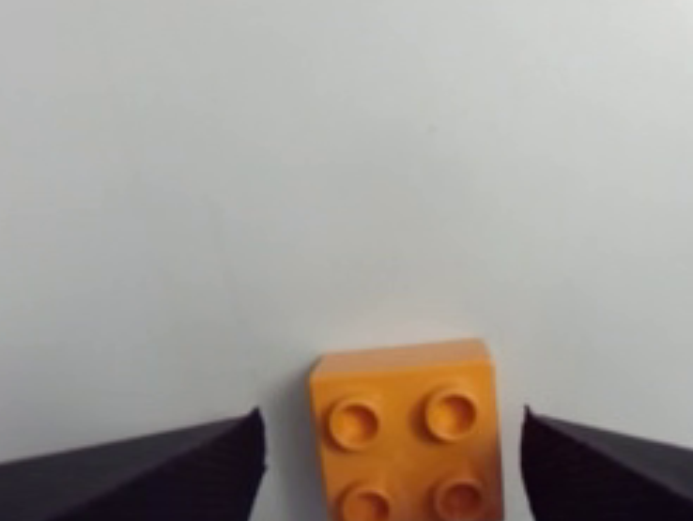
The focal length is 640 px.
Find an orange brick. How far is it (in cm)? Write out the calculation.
Position in the image: (409, 437)
Endpoints: (317, 448), (496, 430)
Size in the image = √((496 - 317)² + (448 - 430)²) = 180 px
Physical size ≈ 2.9 cm
Distance = focal length × physical size / size in the image = 640 × 2.9 / 180 = 10.3 cm
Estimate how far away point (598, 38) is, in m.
0.12
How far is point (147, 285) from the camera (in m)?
0.13
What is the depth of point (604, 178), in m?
0.12
